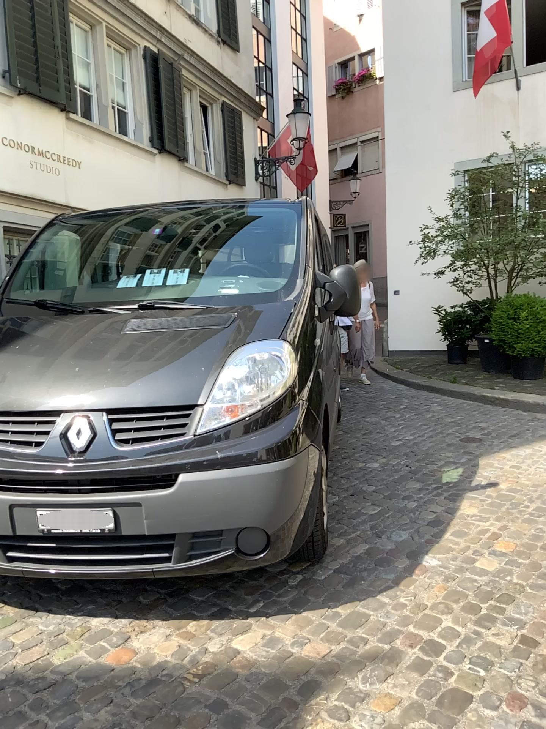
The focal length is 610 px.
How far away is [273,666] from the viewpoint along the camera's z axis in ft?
7.03

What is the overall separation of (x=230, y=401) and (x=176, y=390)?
26 centimetres

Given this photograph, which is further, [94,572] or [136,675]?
[94,572]

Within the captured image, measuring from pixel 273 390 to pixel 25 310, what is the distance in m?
1.44

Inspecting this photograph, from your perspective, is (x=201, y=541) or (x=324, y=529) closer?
(x=201, y=541)

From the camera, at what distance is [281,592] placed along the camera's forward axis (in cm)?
266

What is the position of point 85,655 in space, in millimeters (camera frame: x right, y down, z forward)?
(-709, 1098, 2273)

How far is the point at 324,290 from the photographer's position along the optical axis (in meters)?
3.21

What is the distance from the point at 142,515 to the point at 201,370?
71 cm

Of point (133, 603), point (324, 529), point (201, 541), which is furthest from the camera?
point (324, 529)

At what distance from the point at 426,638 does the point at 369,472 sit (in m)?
1.99

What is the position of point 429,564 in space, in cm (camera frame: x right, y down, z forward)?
(74, 96, 288)

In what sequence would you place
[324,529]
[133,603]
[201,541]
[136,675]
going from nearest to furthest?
[136,675] < [201,541] < [133,603] < [324,529]

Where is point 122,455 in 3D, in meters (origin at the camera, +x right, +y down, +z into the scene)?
(-0.59, 0.36, 2.35)

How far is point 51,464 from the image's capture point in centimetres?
240

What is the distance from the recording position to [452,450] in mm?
4730

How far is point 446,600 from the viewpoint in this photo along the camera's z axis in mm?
2541

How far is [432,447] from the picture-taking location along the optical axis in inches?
190

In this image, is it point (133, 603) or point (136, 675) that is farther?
point (133, 603)

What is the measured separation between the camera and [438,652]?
2191 mm

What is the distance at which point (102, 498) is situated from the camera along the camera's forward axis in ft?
7.86

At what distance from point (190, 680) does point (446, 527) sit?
175 cm

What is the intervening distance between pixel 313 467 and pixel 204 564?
1.91ft
